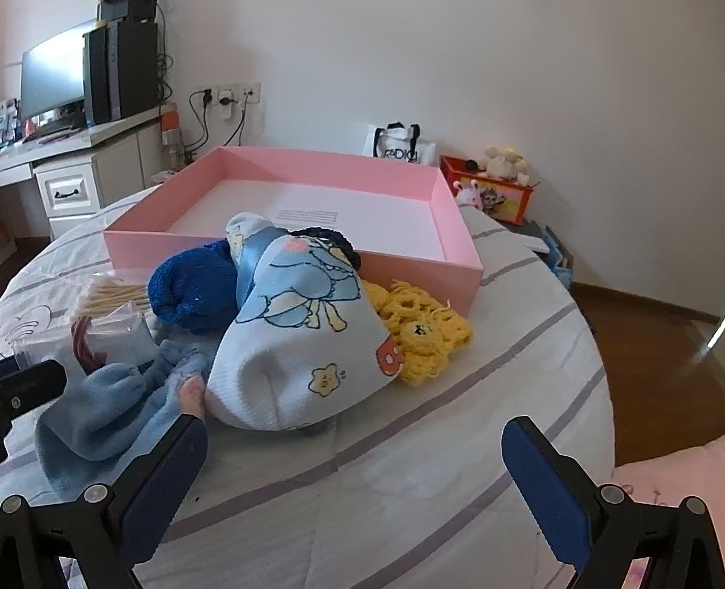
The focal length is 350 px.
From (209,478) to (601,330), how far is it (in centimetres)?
199.6

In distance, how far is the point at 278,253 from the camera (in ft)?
0.548

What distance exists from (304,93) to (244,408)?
1.406 metres

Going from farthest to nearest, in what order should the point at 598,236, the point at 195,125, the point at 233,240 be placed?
the point at 598,236
the point at 195,125
the point at 233,240

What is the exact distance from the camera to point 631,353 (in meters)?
1.473

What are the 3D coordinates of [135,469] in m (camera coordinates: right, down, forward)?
(-0.058, 0.044, 0.068)

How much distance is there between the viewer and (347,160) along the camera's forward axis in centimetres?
43.1

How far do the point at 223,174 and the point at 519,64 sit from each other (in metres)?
1.321

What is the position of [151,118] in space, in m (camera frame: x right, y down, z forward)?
(-0.829, -0.723, 1.094)

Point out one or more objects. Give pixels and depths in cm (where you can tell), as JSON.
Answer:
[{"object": "pink box", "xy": [465, 262]}, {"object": "white-blue cartoon hat", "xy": [300, 339], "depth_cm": 14.2}]

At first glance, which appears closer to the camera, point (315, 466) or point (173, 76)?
point (315, 466)

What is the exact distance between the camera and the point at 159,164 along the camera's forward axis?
3.990 ft

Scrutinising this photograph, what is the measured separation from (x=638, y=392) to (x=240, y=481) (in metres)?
1.821

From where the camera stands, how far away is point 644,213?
1429 mm

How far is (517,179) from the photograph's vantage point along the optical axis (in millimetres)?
1240

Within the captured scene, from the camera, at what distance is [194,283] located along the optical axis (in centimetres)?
17.9

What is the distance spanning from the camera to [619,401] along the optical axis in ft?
3.942

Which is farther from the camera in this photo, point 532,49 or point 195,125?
point 195,125
